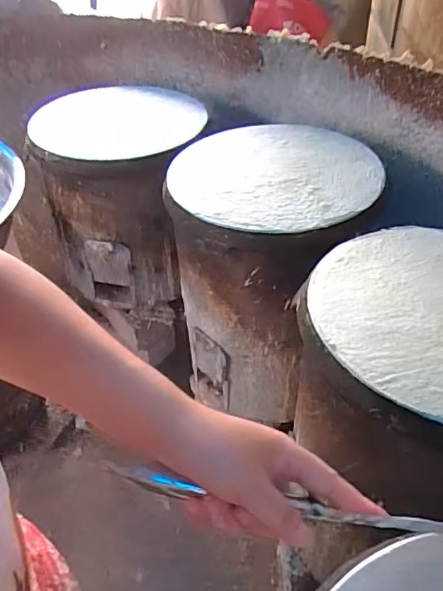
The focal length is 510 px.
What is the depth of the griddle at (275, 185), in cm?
90.2
